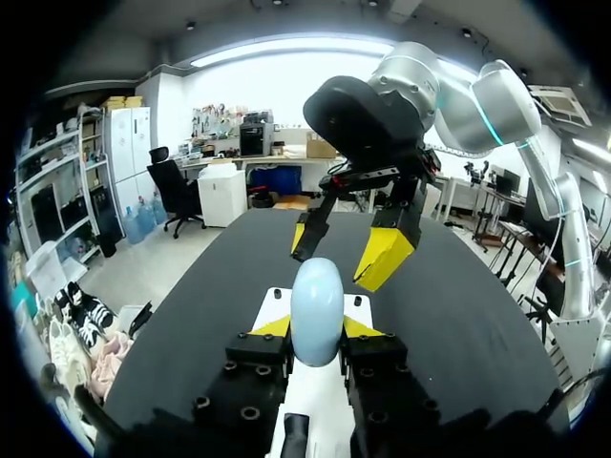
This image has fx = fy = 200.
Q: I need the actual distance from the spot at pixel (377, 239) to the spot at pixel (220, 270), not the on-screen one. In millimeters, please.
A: 335
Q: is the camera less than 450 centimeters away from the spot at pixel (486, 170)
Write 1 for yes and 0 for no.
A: 1
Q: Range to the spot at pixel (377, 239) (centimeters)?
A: 11.5
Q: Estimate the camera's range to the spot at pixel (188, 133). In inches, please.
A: 103.9
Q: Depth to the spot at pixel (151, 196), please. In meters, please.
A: 2.314
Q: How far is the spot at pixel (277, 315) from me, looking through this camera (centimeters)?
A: 26.2
